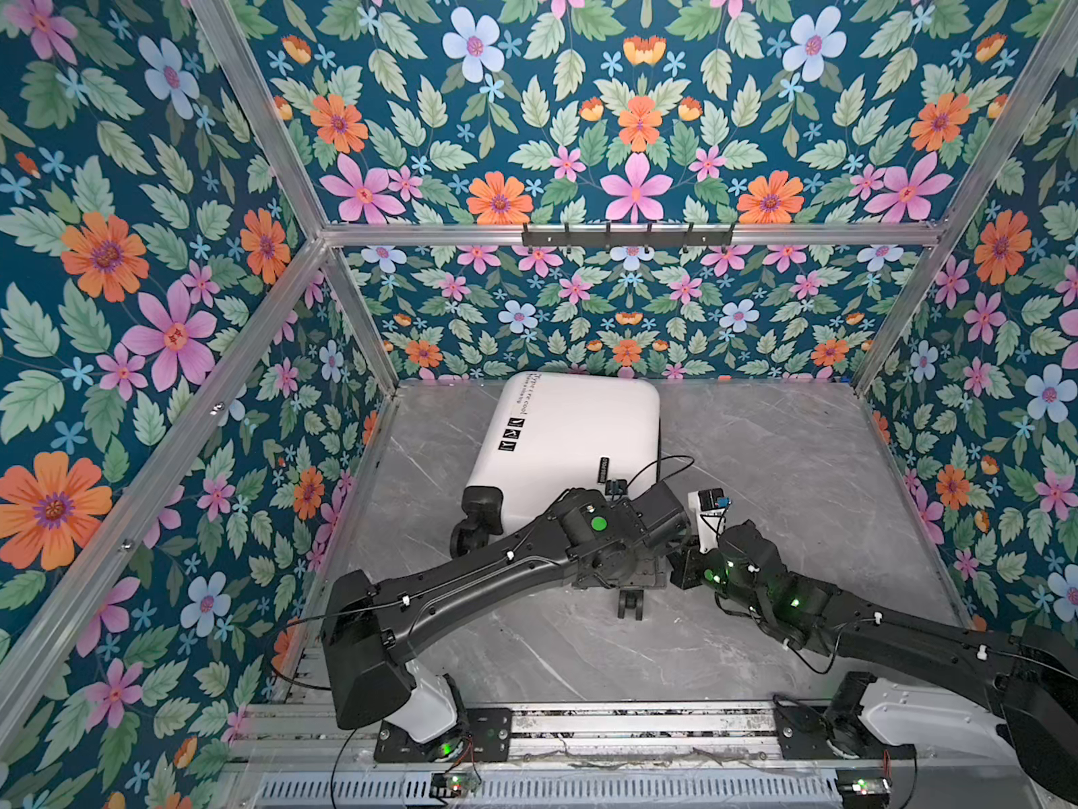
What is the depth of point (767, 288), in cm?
105.9
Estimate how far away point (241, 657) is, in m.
0.773
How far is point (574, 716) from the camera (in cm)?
78.2
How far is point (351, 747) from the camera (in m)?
0.736
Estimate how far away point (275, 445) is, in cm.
86.0
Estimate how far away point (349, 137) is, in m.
0.821
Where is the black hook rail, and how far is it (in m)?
(567, 240), 0.935 m
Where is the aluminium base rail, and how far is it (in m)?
(680, 736), 0.761 m
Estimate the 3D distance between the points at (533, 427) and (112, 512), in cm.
56.6
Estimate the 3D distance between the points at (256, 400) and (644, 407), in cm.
65.6
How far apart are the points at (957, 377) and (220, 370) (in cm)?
124.5
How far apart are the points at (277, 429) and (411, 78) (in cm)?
61.8
